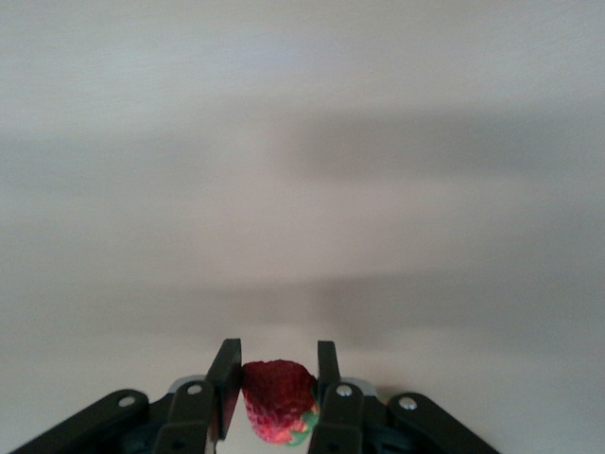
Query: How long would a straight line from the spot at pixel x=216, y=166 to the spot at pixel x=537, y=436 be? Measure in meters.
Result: 0.269 m
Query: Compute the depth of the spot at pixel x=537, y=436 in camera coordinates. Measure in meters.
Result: 0.242 m
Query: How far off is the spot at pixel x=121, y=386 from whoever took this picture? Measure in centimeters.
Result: 24.4 cm
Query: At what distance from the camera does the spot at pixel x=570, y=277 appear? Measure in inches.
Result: 8.0 in
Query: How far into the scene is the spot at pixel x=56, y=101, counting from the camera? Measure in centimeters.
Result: 18.4 cm
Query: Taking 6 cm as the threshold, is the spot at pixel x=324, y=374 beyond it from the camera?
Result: Yes
